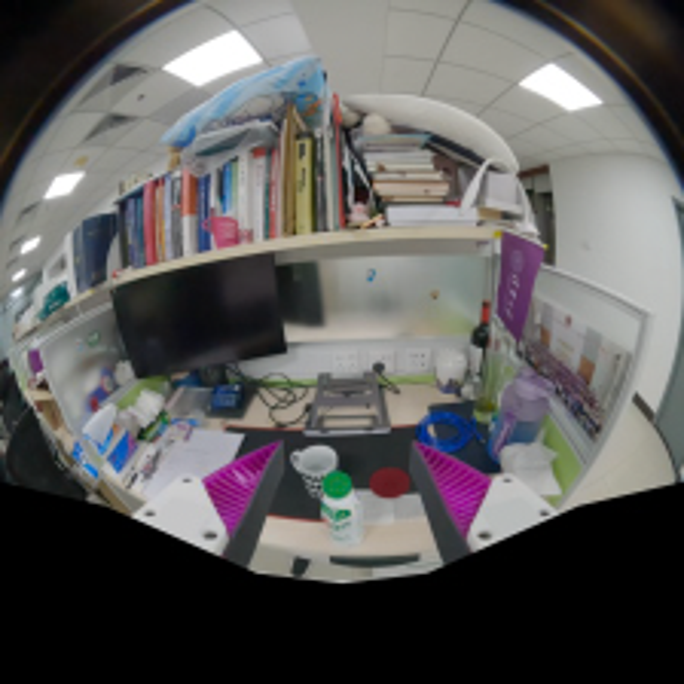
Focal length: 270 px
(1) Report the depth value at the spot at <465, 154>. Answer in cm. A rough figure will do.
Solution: It's about 44cm away.
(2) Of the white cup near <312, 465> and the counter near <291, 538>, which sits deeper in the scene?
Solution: The white cup is farther.
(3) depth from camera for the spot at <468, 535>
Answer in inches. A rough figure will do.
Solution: Maybe 2in.
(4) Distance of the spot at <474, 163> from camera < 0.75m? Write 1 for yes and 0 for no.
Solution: 1
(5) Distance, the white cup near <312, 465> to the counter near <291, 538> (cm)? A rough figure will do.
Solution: approx 18cm
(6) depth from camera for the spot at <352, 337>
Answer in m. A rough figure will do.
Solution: About 0.88m from the camera.
